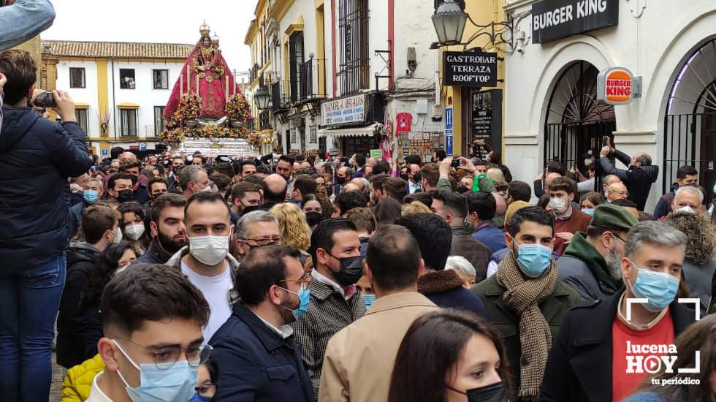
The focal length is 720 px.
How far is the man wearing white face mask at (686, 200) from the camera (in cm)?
641.8
